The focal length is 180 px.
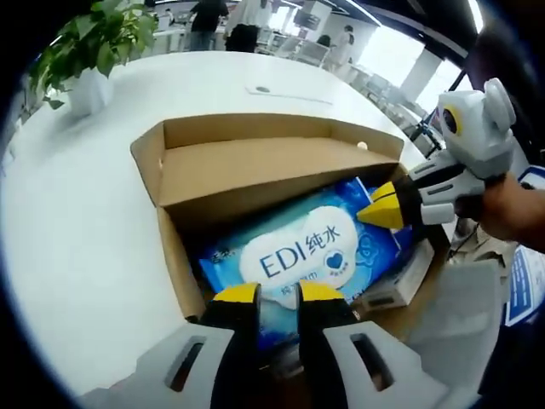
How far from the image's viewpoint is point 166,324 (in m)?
0.114

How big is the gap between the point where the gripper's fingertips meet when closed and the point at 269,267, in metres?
0.007

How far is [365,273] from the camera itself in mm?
143

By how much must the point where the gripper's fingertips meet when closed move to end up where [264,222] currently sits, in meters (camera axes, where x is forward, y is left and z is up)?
(0.021, 0.010, 0.035)

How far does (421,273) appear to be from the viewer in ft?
0.491

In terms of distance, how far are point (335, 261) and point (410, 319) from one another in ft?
0.307

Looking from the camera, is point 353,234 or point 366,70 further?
point 366,70

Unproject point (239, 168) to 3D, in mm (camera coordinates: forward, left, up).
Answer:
(145, 33, 29)

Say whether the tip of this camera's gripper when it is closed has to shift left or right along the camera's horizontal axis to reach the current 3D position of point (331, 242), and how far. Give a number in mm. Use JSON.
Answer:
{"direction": "right", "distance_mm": 47}

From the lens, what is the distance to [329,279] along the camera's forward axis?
0.441 feet

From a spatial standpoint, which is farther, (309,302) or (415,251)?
(415,251)

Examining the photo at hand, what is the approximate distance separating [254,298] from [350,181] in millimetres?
142

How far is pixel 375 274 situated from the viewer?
0.472ft

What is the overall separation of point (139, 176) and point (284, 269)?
8.46 inches

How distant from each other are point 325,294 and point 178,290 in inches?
3.08

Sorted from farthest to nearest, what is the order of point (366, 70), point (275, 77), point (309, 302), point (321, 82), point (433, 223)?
1. point (366, 70)
2. point (321, 82)
3. point (275, 77)
4. point (433, 223)
5. point (309, 302)

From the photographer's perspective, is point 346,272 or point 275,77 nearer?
point 346,272

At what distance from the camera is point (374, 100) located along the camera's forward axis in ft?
11.584

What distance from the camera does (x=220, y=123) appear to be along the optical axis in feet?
0.718

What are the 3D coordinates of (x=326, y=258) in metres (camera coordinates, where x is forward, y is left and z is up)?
(0.140, -0.039, -0.046)

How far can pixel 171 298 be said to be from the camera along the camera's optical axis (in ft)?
0.426

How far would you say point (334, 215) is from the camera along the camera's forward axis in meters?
0.157

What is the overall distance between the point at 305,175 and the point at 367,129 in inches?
7.97

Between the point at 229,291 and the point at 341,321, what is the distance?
0.065 metres

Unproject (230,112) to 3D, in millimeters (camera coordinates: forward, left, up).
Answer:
(313, 97, 180)

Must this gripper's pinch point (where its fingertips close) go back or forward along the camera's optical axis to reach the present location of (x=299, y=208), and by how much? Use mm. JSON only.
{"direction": "forward", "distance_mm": 31}

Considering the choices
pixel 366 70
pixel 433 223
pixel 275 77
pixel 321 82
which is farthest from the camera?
pixel 366 70
